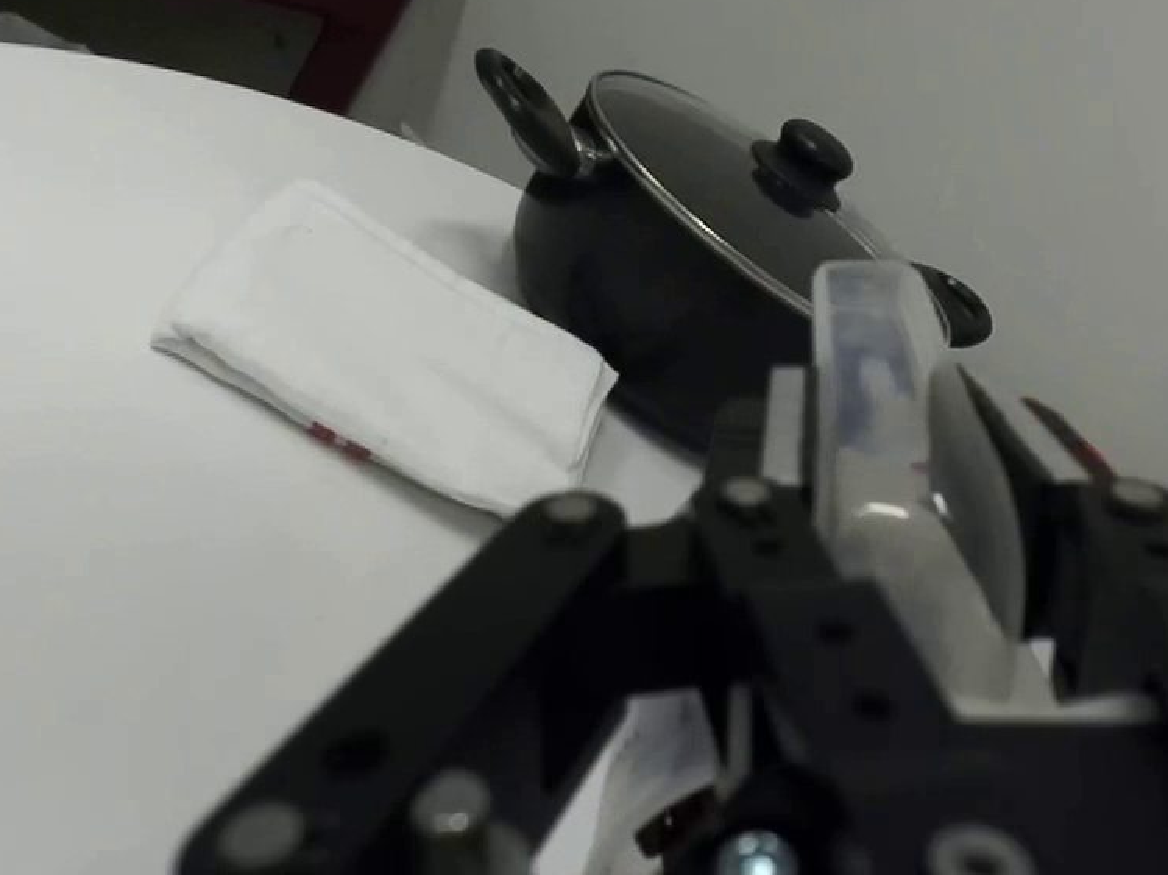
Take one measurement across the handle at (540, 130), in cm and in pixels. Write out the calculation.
Physical size ≈ 7.5 cm
Edges: (483, 48), (574, 179)
Size in pixels = sqrt((574 - 483)^2 + (179 - 48)^2) = 160 px
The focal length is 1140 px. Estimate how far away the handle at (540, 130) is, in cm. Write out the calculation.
Depth = focal length * physical size / size in pixels = 1140 * 7.5 / 160 = 53.4 cm
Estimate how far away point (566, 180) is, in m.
0.558
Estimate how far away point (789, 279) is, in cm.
53.0
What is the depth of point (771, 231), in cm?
56.4
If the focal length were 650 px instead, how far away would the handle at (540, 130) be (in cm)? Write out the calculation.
Depth = focal length * physical size / size in pixels = 650 * 7.5 / 160 = 30.5 cm
